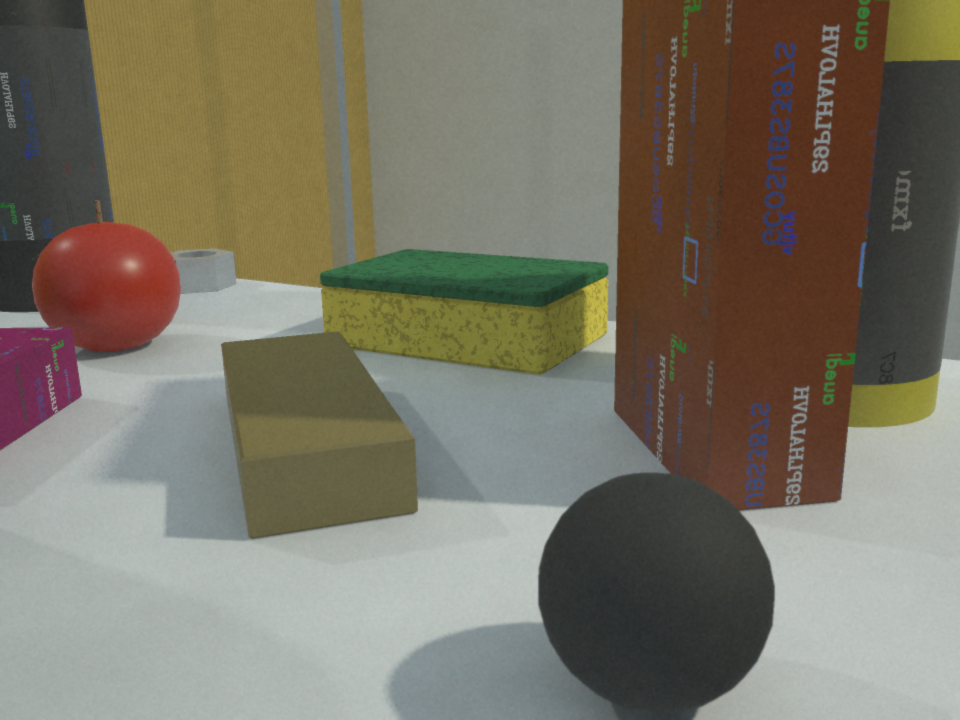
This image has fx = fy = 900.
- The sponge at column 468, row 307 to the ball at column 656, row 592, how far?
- 9.4in
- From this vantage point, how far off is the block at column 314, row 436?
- 9.5in
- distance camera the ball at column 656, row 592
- 5.8in
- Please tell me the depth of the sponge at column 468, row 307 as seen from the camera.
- 14.7in
